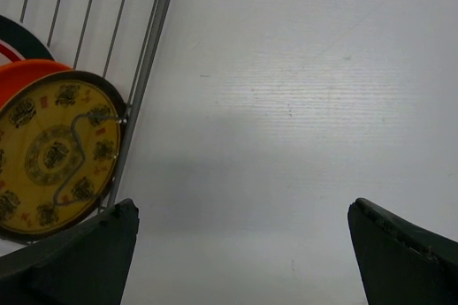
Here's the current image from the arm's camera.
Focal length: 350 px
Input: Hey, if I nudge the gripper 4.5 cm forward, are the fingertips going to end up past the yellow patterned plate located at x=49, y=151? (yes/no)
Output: No.
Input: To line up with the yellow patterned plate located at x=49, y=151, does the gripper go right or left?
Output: Left.
